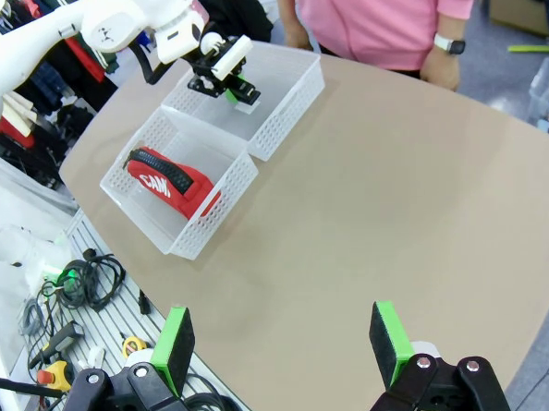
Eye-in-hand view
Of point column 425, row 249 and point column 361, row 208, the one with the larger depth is point column 361, row 208.
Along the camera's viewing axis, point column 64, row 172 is 0.895 metres out.
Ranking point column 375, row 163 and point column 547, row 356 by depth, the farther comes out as point column 547, row 356.
